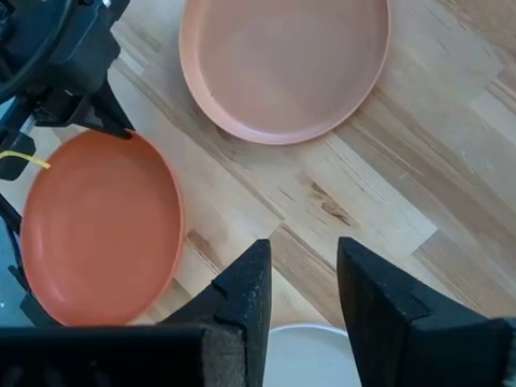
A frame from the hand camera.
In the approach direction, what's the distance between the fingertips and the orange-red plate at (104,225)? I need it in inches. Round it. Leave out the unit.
9
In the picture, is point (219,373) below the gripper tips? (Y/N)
Y
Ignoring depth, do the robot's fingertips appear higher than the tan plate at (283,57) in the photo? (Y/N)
N
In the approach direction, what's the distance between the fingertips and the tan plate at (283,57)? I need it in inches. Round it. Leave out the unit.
10
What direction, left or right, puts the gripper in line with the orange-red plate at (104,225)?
left
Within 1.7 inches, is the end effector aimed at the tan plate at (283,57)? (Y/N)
N
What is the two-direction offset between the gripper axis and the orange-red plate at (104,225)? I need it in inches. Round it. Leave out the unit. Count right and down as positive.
[-7, 4]
